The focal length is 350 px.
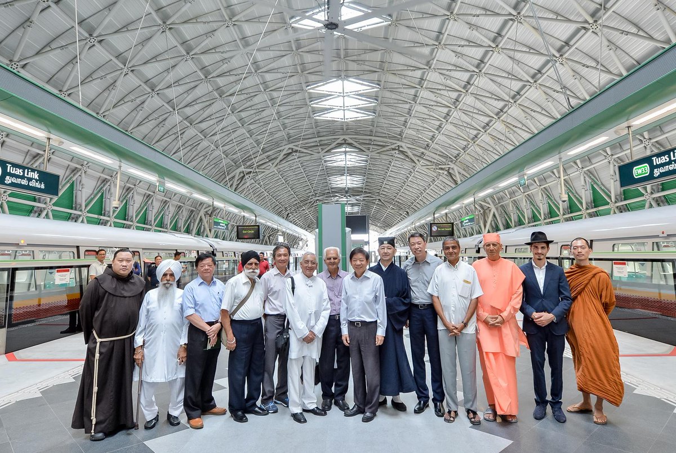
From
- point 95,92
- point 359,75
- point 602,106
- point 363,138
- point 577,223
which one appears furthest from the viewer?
point 363,138

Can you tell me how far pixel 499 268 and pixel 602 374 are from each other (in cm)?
135

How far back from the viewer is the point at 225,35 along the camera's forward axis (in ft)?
48.0

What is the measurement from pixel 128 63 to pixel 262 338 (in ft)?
46.7

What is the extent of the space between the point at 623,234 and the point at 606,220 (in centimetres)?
74

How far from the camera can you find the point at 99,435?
10.2ft

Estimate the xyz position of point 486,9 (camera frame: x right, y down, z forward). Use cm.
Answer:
(563, -824, 1313)

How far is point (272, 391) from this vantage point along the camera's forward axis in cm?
389

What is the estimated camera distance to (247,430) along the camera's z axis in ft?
10.9

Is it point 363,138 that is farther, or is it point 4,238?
point 363,138

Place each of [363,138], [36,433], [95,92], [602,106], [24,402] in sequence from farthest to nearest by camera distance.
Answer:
[363,138]
[95,92]
[602,106]
[24,402]
[36,433]

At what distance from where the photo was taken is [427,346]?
3775 millimetres

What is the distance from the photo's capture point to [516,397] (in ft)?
11.2

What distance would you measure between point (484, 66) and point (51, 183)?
17009 mm

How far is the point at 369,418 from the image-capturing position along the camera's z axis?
3480mm

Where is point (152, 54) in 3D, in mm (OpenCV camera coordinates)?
(-7543, -6971, 14070)

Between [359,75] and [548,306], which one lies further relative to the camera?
[359,75]

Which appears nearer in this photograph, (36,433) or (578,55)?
(36,433)

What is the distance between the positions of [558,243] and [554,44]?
9.31 meters

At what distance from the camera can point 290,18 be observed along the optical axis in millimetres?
14281

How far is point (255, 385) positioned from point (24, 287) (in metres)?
5.74

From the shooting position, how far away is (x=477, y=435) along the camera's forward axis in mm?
3160

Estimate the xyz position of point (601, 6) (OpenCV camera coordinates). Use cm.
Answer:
(849, -709, 1116)
